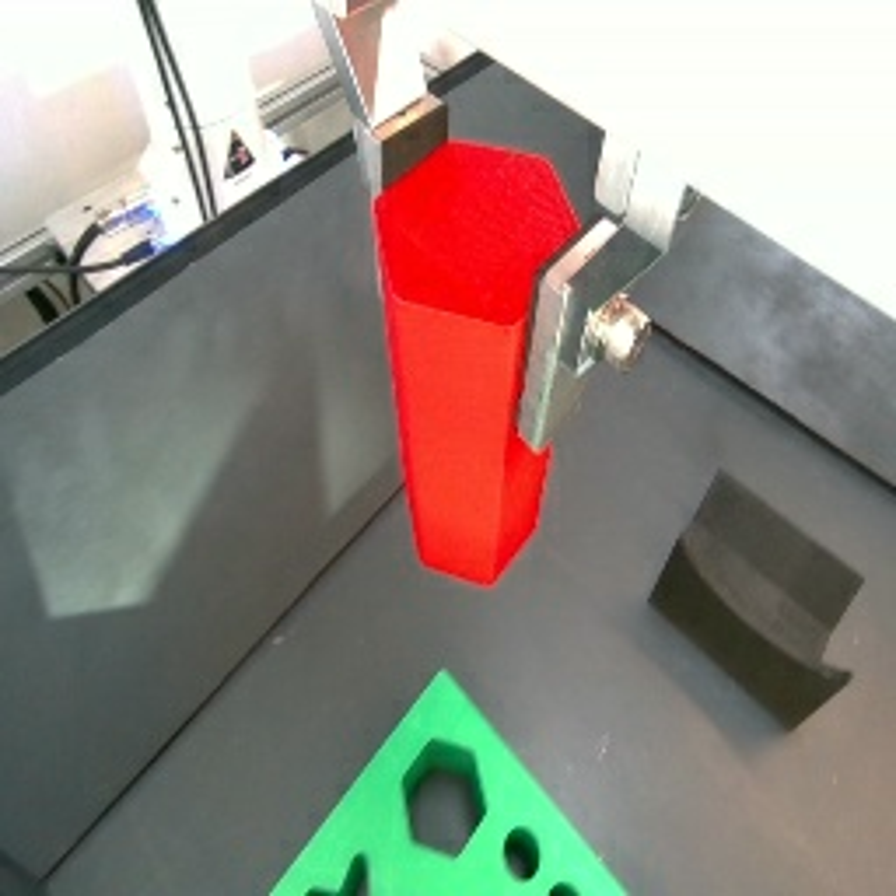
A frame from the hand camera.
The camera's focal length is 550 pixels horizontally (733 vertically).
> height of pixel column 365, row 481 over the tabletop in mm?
25 mm
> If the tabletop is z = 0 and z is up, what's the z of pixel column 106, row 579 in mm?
80 mm
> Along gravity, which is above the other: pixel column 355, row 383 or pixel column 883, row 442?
pixel column 355, row 383
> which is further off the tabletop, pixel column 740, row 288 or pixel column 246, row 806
pixel column 740, row 288
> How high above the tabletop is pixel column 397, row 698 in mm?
0 mm
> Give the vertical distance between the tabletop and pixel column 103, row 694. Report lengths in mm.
44 mm
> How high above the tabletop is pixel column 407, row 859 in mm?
49 mm
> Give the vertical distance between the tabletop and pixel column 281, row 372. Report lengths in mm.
99 mm
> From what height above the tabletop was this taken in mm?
410 mm
